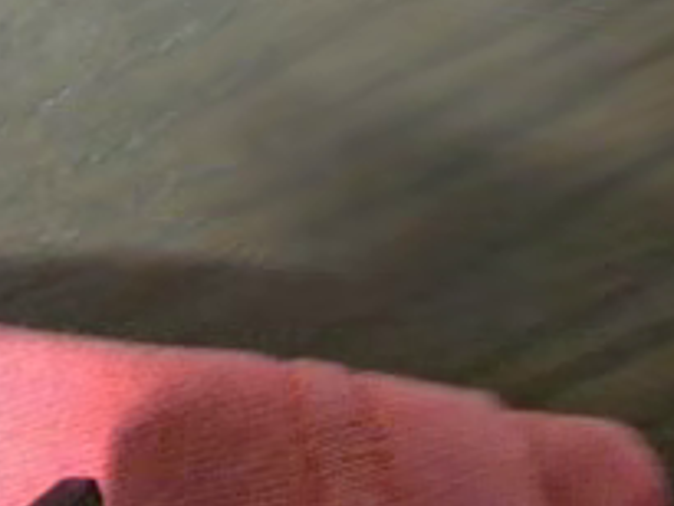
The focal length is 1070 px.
depth reading for the spot at 248,418: 108 mm
the spot at 287,389 distance from viewpoint: 108 mm
the spot at 593,225 camera depth: 113 mm
depth to the spot at 64,172: 134 mm
est. distance the spot at 544,326 to the spot at 593,225: 12 mm
camera-to-spot at 544,326 distance: 112 mm
the spot at 67,369 depth estimate: 121 mm
the spot at 632,349 distance from lens: 108 mm
